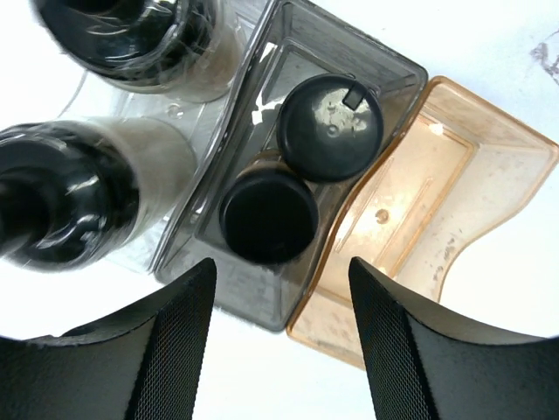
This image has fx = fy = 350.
Horizontally, the tray at pixel x=468, y=165 is offset from the gripper to the right.
Counting only the direction the gripper points, the tray at pixel x=468, y=165 is ahead of the jaw tips by 9.6 centimetres.
